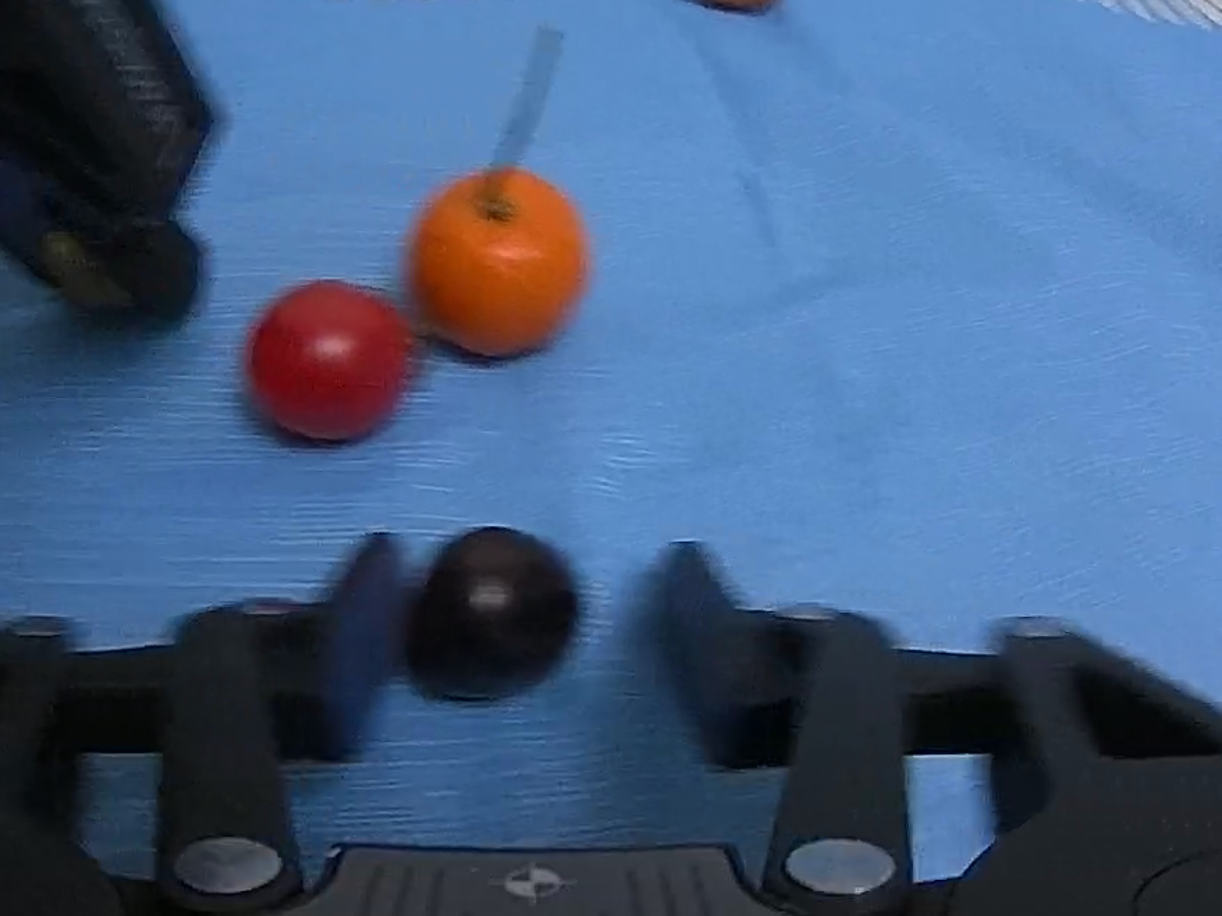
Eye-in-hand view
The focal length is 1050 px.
- What's the grasp width for the red fruit at pixel <333, 351>, in centimetres?
- 3.0 centimeters wide.
- Estimate the distance that separates the orange fruit at pixel <494, 251> and the red fruit at pixel <333, 351>. In centimetres, please.
- 3.9 centimeters
- teleop here, will the orange fruit at pixel <494, 251> fit between the pads at 2.2 centimeters open? Answer yes or no.
- no
- What is the depth value of the orange fruit at pixel <494, 251>, in centimetres?
- Around 20.4 centimeters.
- What's the range from the camera to the red fruit at pixel <333, 351>, in centimetres?
- Looks like 18.7 centimeters.
